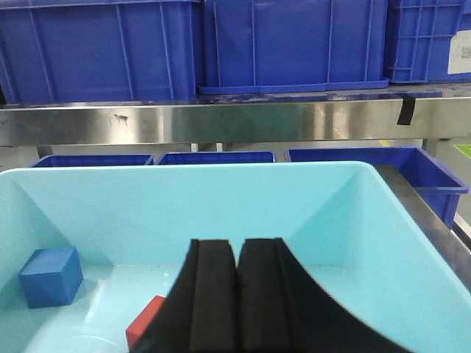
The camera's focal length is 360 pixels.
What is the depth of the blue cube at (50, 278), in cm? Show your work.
True span ≈ 4.8 cm
Endpoints: (47, 249), (53, 306)
Apparent span = √((53 - 47)² + (306 - 249)²) = 57 px
Distance from the camera = focal length · true span / apparent span = 360 · 4.8 / 57 = 30.3 cm
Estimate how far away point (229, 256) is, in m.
0.100
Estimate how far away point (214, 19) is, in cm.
66.5
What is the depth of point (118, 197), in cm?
32.8
